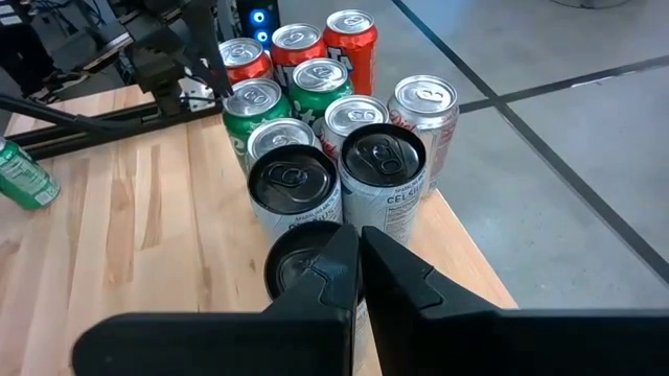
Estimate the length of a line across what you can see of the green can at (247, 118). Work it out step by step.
True size ≈ 6.6 cm
Endpoints: (231, 139), (276, 84)
Size in the image = √((276 − 231)² + (139 − 84)²) = 71 px
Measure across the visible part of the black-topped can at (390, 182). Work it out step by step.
True size ≈ 5.1 cm
Endpoints: (339, 169), (420, 190)
Size in the image = √((420 − 339)² + (190 − 169)²) = 84 px
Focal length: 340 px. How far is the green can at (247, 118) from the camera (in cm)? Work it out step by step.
Distance from the camera = focal length × true size / size in the image = 340 × 6.6 / 71 = 31.6 cm
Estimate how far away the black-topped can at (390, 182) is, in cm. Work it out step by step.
Distance from the camera = focal length × true size / size in the image = 340 × 5.1 / 84 = 20.6 cm
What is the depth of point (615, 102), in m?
1.88
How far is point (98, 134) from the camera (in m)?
0.67
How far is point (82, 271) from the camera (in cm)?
50.5
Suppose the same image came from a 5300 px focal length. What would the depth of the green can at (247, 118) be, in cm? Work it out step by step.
Distance from the camera = focal length × true size / size in the image = 5300 × 6.6 / 71 = 492.7 cm
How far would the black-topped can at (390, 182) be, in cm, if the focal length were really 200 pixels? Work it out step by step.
Distance from the camera = focal length × true size / size in the image = 200 × 5.1 / 84 = 12.1 cm
